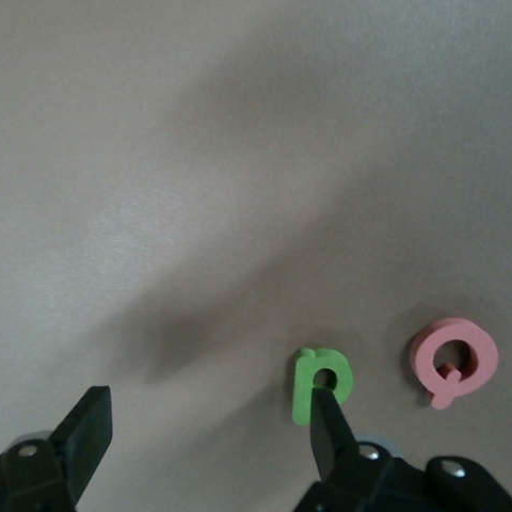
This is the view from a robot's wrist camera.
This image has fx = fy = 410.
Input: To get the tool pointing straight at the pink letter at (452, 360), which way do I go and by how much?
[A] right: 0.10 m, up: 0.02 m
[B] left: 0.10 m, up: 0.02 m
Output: [A] right: 0.10 m, up: 0.02 m
